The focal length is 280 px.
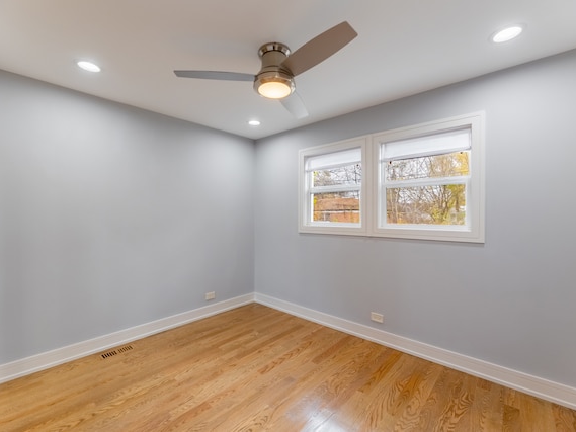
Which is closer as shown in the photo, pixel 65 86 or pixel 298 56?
pixel 298 56

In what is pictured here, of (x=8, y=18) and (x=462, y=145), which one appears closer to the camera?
(x=8, y=18)

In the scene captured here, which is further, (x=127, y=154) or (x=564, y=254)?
(x=127, y=154)

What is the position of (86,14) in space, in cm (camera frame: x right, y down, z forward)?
(-120, -120, 169)

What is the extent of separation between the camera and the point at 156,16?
5.58ft

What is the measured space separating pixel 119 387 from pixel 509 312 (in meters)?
3.14

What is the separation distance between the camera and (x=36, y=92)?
2.44m

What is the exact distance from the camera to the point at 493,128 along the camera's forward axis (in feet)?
7.56

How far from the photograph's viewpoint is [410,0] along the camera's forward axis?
1.57m

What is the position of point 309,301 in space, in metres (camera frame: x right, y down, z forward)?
(0.27, 1.11, 3.64)

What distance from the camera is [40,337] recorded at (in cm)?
248

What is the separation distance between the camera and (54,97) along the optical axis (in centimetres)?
254

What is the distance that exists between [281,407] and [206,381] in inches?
27.1

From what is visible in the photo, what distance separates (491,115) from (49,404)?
4035 millimetres

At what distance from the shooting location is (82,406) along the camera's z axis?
202 centimetres

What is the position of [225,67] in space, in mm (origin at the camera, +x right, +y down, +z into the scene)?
(-496, -1178, 2241)

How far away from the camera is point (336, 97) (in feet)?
9.21

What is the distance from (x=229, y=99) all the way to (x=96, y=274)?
217cm

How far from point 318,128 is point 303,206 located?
1.00 metres

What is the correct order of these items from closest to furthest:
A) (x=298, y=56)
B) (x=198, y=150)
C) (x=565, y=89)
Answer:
1. (x=298, y=56)
2. (x=565, y=89)
3. (x=198, y=150)

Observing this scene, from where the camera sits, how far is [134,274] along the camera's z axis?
3.05 metres

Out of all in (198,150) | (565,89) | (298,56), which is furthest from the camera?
(198,150)

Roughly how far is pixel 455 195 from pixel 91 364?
365 cm
